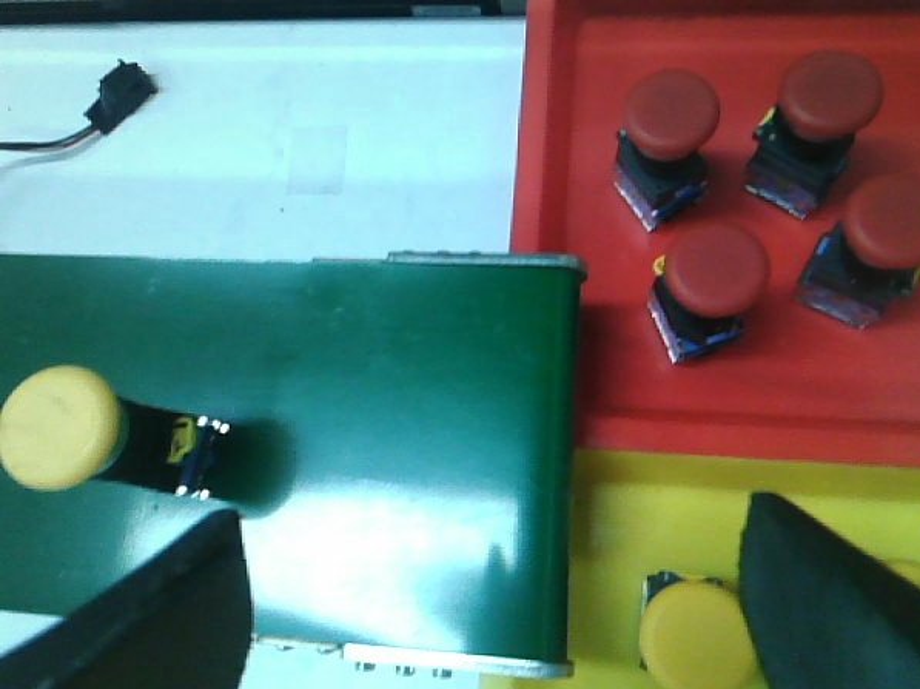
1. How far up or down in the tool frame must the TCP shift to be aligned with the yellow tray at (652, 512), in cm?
down by 11.4
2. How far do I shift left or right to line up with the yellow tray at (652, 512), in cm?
right by 6.8
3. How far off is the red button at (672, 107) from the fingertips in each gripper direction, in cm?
right by 6.9 / up by 5.6 / forward by 22.3
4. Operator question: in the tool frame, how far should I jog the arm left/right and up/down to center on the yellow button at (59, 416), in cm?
left by 12.9 / down by 2.5
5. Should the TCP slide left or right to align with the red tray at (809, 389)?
right
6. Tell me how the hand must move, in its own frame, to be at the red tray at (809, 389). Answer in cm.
right by 14.0 / down by 6.5 / forward by 21.8
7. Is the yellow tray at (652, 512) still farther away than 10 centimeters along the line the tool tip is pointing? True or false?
True
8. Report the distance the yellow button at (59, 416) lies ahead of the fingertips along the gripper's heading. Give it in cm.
10.4
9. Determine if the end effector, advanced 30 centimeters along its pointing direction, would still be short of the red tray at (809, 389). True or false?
False
